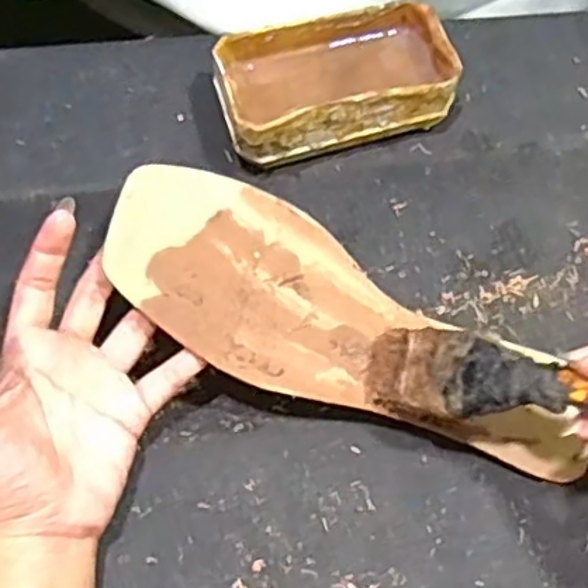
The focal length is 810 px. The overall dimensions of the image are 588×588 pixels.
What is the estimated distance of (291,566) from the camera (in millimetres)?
371

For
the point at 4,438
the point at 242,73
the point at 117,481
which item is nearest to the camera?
the point at 4,438

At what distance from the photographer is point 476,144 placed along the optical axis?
1.512 feet

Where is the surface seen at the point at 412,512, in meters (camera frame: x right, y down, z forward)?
(0.056, 0.102, 0.381)

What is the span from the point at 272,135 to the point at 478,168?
0.13 meters

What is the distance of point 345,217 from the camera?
1.495 feet

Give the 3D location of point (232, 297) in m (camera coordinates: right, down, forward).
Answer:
(-0.028, 0.002, 0.381)

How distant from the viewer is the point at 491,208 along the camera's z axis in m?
0.46

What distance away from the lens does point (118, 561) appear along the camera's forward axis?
1.212 feet

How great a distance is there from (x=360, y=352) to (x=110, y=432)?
11.9 cm

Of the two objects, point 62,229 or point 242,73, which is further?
point 242,73

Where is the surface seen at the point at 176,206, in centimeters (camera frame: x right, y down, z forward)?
(-5.6, -4.2, 39.2)

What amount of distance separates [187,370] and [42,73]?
0.21 m

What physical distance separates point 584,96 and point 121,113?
0.27 meters

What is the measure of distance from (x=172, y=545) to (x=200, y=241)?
0.14 m

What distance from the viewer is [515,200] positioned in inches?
18.25

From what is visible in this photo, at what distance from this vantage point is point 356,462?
39.0cm

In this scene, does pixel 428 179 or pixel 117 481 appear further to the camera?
pixel 428 179

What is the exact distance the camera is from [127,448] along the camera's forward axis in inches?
14.52

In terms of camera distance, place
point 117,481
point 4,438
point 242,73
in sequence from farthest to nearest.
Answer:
point 242,73 → point 117,481 → point 4,438

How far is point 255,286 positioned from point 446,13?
0.39 meters

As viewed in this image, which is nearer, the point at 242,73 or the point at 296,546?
the point at 296,546

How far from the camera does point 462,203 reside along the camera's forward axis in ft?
1.51
